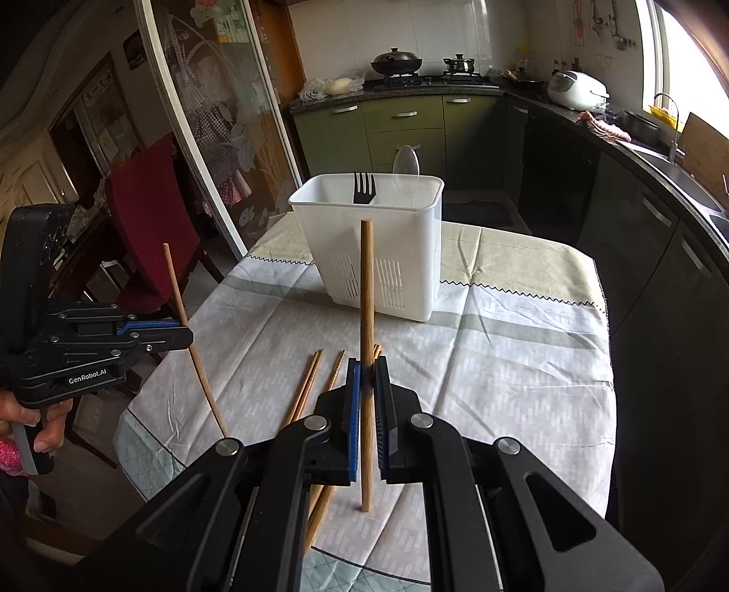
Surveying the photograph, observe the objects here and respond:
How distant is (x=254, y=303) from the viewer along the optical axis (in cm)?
40.3

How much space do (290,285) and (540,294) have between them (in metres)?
0.36

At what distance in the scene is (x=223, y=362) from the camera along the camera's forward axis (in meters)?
0.34

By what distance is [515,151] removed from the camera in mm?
1275

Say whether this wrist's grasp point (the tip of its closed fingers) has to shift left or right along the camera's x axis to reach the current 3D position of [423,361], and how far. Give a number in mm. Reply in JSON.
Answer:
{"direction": "right", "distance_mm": 65}

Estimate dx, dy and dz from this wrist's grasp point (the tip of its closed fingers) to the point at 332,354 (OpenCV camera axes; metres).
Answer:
(-0.035, 0.026, 0.193)

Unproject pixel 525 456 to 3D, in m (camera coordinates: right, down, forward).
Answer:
(0.043, 0.041, 0.056)

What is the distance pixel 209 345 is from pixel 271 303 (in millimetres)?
115

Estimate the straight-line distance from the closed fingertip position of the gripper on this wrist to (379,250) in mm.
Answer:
156

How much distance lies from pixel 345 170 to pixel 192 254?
41.61 inches

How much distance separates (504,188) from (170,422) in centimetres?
203.1

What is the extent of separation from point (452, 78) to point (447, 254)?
5.416ft

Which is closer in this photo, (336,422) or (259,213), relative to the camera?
(336,422)

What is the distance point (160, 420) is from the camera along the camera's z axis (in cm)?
29.0

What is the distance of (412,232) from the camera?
22.7 centimetres

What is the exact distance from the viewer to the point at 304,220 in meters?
0.27

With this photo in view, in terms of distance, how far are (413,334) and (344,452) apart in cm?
25.9

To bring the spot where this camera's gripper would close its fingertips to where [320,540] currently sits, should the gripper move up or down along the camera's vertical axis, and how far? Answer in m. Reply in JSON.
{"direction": "down", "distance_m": 0.184}

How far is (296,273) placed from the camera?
43.0 centimetres

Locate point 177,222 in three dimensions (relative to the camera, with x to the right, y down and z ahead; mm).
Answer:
(-810, -342, 1006)

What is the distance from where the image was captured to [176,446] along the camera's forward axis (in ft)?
0.86

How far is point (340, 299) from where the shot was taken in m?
0.36

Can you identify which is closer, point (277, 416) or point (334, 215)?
point (334, 215)

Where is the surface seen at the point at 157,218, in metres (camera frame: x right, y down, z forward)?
(-0.804, -0.324, 0.853)

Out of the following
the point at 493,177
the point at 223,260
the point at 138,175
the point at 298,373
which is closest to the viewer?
the point at 298,373

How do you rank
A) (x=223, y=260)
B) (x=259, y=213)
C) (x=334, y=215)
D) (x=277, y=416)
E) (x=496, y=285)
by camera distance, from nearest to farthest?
1. (x=334, y=215)
2. (x=277, y=416)
3. (x=496, y=285)
4. (x=259, y=213)
5. (x=223, y=260)

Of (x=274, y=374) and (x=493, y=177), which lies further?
(x=493, y=177)
